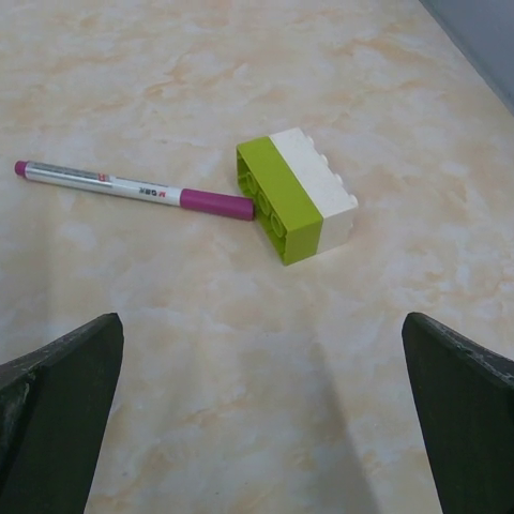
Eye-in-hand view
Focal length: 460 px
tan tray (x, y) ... No tan tray in this image.
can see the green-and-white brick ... 1.
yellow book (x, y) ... Can't see any yellow book.
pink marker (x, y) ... (135, 190)
